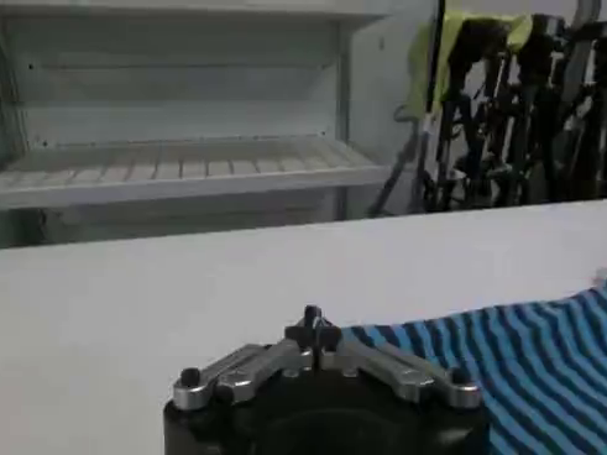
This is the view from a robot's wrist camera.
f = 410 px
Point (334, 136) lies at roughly one hundred twenty-eight centimetres from the camera.
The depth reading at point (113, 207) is one hundred seventeen centimetres.
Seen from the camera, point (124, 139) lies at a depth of one hundred thirteen centimetres.
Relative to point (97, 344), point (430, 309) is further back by five centimetres.
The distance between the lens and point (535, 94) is one hundred twenty centimetres.
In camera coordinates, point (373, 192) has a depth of one hundred nine centimetres.
